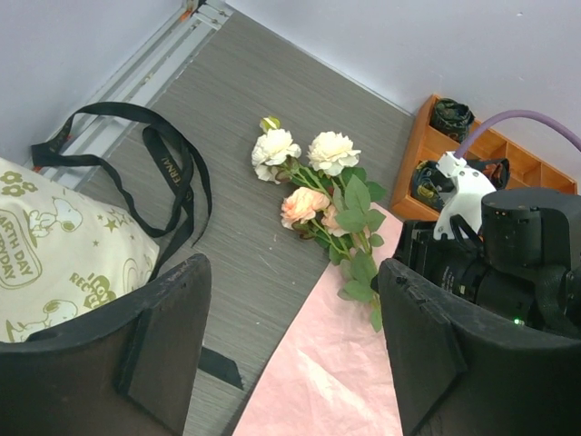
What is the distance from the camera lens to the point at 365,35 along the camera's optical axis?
2.228ft

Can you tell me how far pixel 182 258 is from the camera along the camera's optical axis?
0.49 m

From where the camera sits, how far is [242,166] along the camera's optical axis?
57.3cm

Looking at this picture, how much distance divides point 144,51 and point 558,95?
2.253 ft

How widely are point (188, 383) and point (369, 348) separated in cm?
43.7

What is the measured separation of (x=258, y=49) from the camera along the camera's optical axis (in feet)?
2.25

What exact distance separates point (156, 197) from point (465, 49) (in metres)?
0.54

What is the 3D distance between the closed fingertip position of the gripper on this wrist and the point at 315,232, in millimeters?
403

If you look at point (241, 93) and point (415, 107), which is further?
point (415, 107)

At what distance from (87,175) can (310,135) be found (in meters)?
0.33

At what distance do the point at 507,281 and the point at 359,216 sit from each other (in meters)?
0.23

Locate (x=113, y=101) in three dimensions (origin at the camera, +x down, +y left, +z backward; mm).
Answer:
(-168, 256, -569)

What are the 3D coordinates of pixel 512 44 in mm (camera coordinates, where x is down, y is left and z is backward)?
(-273, -348, -604)

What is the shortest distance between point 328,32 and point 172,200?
16.58 inches

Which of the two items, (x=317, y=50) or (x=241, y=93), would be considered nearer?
(x=241, y=93)

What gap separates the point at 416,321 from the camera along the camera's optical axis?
0.10 m

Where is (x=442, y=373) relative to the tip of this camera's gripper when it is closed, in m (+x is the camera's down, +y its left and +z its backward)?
(0.015, -0.032, 0.067)

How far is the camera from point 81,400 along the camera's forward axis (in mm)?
63

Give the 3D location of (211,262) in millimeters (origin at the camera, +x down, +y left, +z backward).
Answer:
(56, 99, -499)

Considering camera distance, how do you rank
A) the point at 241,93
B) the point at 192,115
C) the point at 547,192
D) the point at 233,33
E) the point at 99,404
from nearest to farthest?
1. the point at 99,404
2. the point at 547,192
3. the point at 192,115
4. the point at 241,93
5. the point at 233,33

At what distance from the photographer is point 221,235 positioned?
51.7 cm

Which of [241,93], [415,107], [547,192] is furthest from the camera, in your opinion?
[415,107]

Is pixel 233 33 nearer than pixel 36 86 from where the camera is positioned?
No

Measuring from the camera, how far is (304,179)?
54.9cm

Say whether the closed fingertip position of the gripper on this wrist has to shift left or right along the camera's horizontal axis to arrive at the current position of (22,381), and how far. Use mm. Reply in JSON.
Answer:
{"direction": "left", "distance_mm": 35}

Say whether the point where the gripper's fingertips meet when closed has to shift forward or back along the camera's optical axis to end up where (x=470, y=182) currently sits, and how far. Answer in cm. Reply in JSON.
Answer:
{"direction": "forward", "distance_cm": 21.4}

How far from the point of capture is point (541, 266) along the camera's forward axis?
27.2cm
